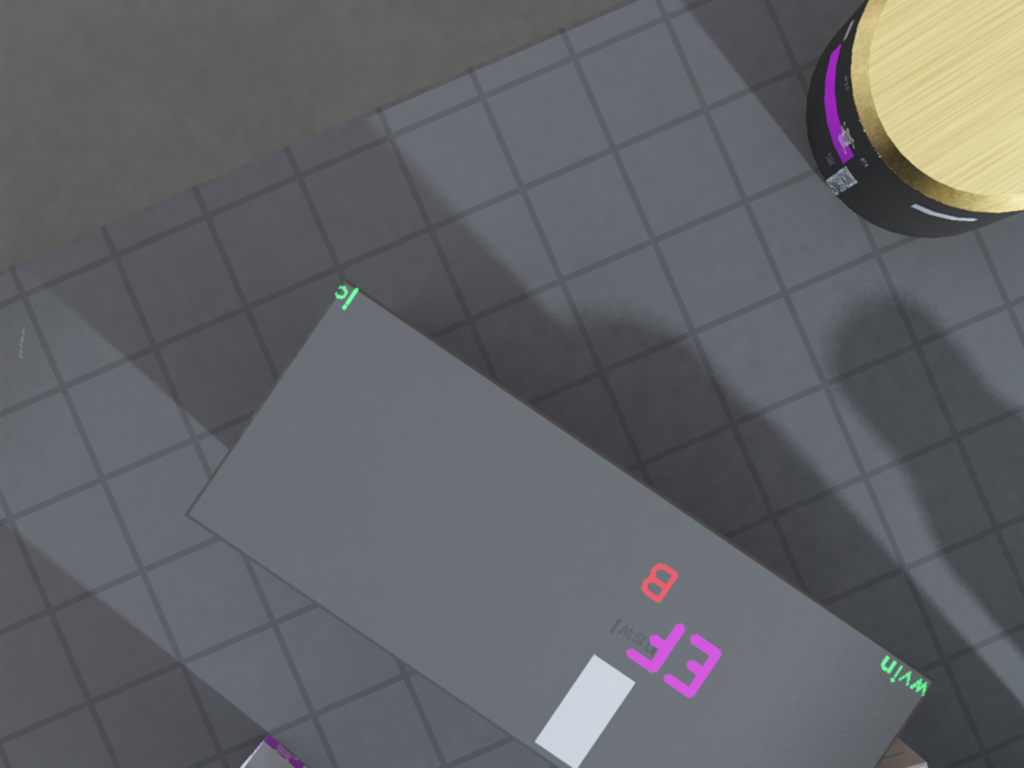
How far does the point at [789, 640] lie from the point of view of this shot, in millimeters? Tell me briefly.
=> 563 mm, roughly.
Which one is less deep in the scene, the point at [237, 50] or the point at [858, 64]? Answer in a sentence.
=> The closer one is the point at [858, 64].
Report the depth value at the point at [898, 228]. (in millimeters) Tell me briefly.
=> 744 mm from the camera.
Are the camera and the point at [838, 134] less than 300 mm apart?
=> No.
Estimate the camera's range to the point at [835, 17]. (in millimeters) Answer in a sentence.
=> The point at [835, 17] sits about 765 mm away.
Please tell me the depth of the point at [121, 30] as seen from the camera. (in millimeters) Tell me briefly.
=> Close to 1459 mm.
